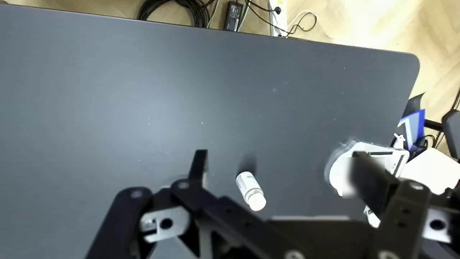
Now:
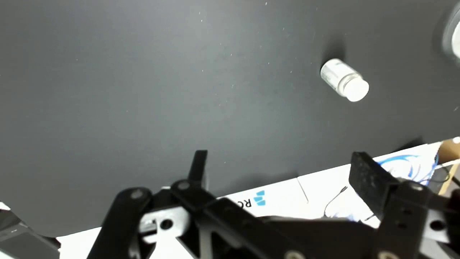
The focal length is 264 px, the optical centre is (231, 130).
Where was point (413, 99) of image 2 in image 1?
[304, 211]
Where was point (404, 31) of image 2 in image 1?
[299, 162]
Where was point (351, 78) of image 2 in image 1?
[255, 192]
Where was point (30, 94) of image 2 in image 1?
out of view
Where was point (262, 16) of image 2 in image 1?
[197, 131]
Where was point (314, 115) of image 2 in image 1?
hidden
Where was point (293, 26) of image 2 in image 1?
[219, 142]
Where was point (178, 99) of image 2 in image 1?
[110, 179]
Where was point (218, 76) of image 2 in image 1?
[152, 167]
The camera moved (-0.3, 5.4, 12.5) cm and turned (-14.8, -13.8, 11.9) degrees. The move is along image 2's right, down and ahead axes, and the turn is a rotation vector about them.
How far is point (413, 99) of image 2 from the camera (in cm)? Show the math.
Same point in image 1: (304, 211)
Lens distortion: small
With the camera's turn undone = (304, 211) rotated by (14.8, 13.8, -11.9) degrees = (384, 121)
Shift in x = 384 - 413 = -29 px
Pixels from centre = 384 - 231 = 153 px
Depth = (focal length * move right - pixels from centre * move ahead) / shift = (264 * (-0.3) - 153 * 12.5) / (-29) = (-79.2 - 1912.5) / (-29) = -1991.7 / (-29) = 68.7 cm
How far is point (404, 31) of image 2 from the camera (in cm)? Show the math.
Same point in image 1: (299, 162)
Lens distortion: small
With the camera's turn undone = (299, 162) rotated by (14.8, 13.8, -11.9) degrees = (372, 70)
Shift in y = 70 - 31 = 39 px
Pixels from centre = 70 - 130 = -60 px
Depth = (focal length * move down - pixels from centre * move ahead) / shift = (264 * 5.4 - (-60) * 12.5) / 39 = (1425.6 - (-750)) / 39 = 2175.6 / 39 = 55.8 cm
